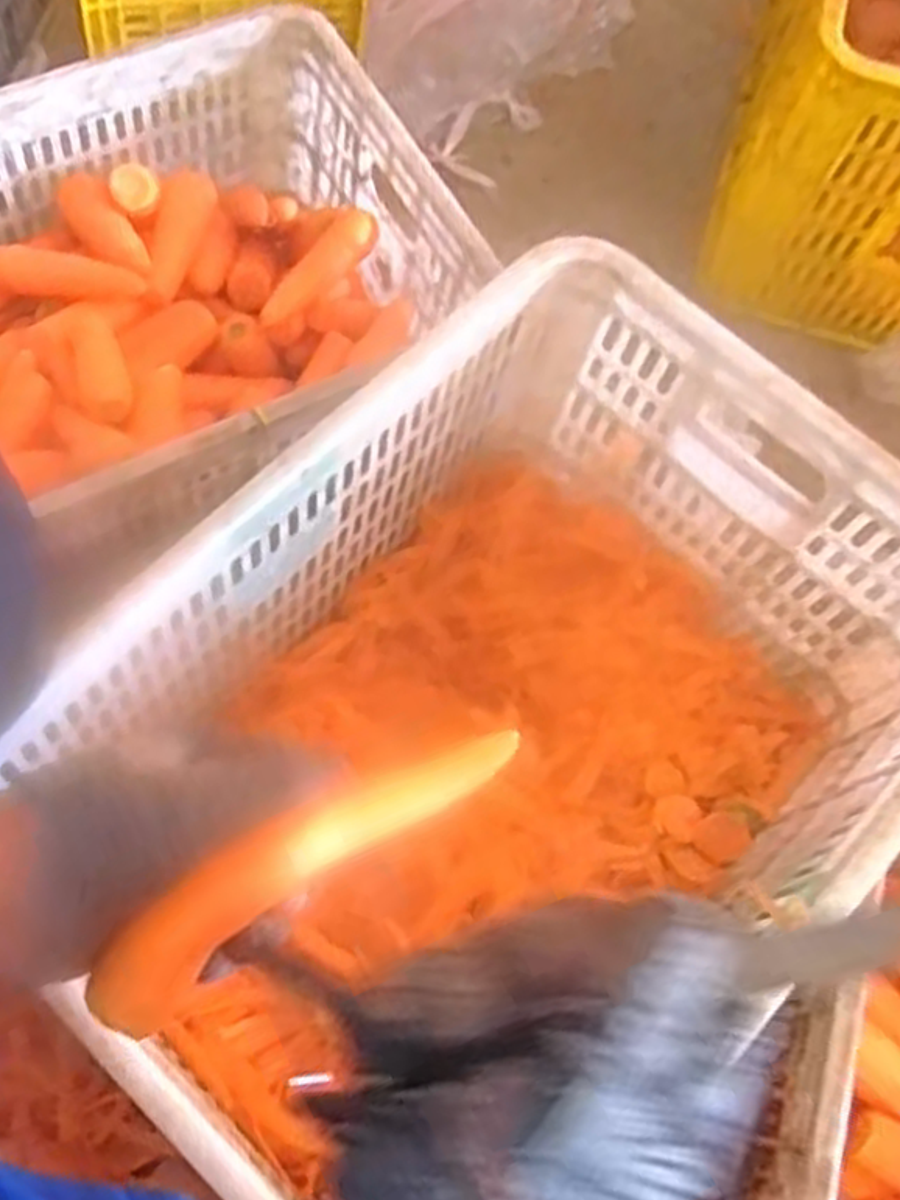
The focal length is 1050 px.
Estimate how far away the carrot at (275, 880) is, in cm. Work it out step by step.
Edge pixels: (116, 1032), (518, 732)
Actual size ≈ 18.1 cm
Size in pixels = √((518 - 116)² + (1032 - 732)²) = 502 px
Depth = focal length · actual size / size in pixels = 1050 · 18.1 / 502 = 37.9 cm
